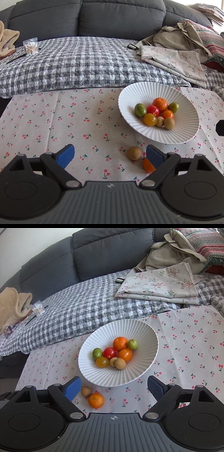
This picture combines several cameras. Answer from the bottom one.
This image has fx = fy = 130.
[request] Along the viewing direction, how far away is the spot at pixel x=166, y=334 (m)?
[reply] 0.349 meters
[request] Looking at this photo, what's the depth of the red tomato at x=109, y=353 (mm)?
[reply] 331 millimeters
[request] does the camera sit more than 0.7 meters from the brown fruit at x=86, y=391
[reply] No
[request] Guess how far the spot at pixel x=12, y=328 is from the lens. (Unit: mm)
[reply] 804 millimeters
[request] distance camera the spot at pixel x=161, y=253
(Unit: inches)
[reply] 21.0 inches
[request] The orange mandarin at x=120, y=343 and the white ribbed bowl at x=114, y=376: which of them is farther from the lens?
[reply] The orange mandarin
